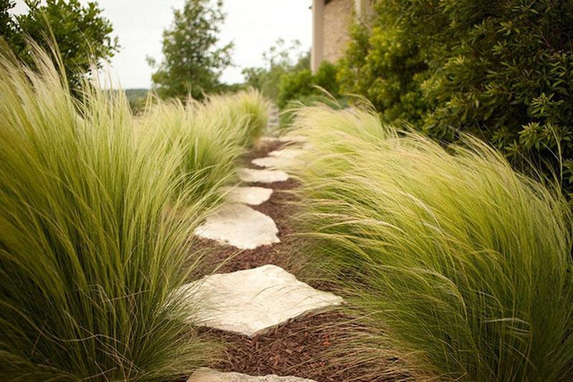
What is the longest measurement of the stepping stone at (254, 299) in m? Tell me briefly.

0.50m end to end.

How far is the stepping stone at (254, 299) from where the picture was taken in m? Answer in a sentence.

Its depth is about 2.01m.

